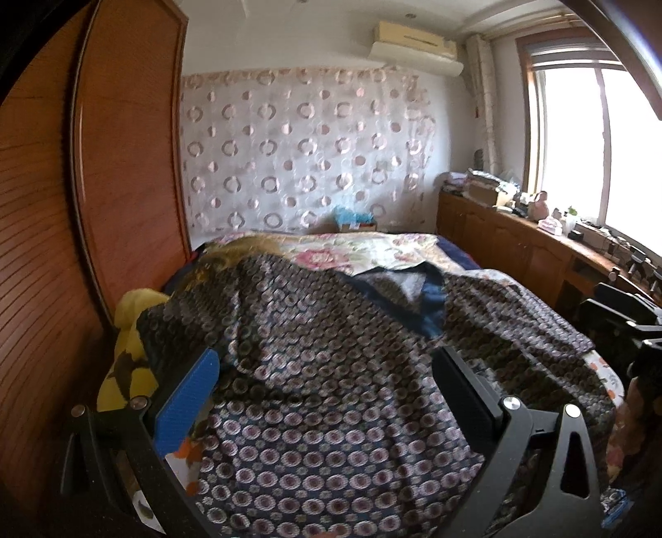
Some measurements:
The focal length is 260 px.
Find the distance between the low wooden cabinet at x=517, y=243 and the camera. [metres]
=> Close to 1.25 m.
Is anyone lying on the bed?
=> No, nobody's on it.
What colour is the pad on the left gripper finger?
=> Blue
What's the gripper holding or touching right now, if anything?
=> It looks to be holding the dark patterned fabric spread out in front of it.
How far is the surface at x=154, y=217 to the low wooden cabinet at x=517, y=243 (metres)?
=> Straight line: 1.92 m.
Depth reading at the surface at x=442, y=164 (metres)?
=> About 1.94 m from the camera.
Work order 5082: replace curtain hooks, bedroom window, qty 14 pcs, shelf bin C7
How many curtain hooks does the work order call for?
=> It calls for 14 pcs.
